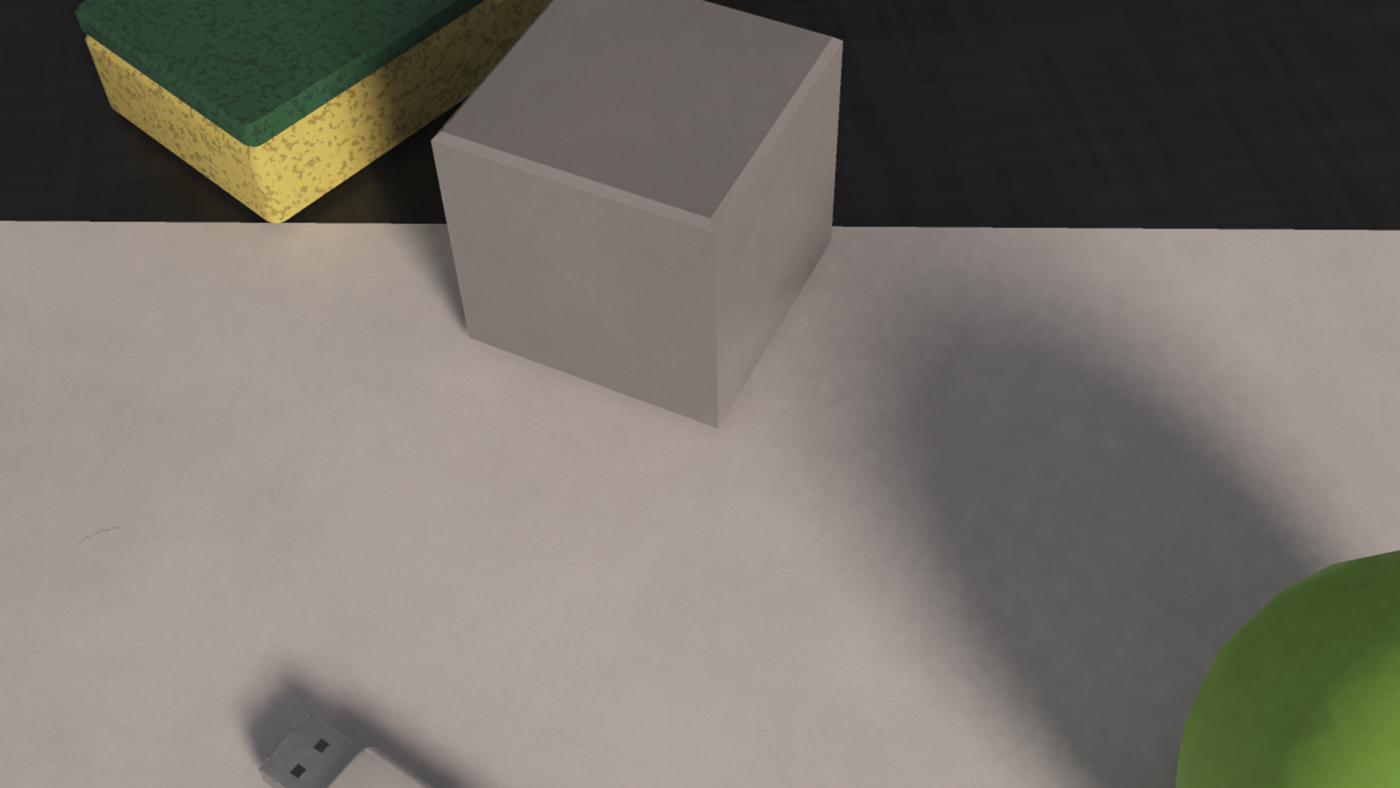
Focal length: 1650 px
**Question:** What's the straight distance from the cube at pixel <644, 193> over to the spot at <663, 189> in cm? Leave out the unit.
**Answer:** 0.3

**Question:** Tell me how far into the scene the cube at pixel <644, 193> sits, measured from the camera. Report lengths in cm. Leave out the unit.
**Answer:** 27.0

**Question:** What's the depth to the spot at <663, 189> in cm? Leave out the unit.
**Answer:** 27.1

